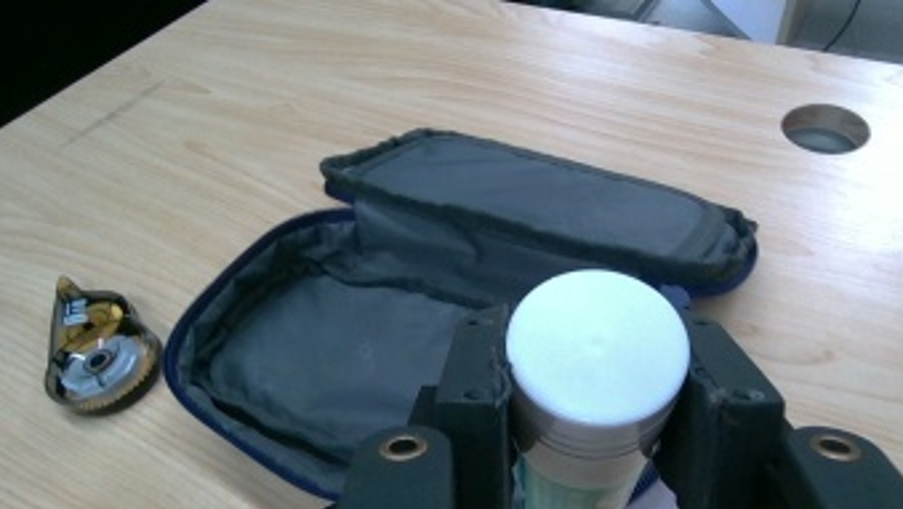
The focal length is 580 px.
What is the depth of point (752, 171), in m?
0.330
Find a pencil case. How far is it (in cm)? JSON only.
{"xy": [312, 337], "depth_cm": 27.3}
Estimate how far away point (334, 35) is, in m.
0.476
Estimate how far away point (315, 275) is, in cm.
29.7
